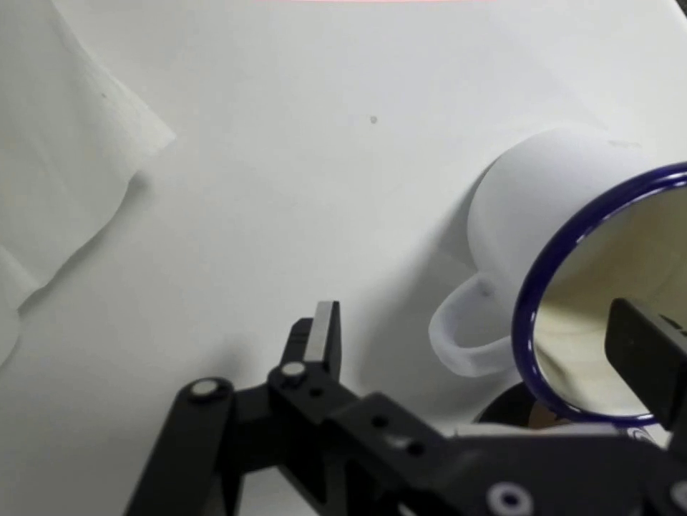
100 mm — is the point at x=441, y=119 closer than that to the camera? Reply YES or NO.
NO
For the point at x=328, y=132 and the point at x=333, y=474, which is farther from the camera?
point at x=328, y=132
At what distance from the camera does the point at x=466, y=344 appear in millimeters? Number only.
197
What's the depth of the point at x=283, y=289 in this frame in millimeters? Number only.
224
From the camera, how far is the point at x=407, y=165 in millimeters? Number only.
200
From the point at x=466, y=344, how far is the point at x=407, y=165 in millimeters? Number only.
77
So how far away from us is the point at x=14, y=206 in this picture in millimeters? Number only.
201
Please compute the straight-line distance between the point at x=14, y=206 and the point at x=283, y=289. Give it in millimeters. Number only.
109
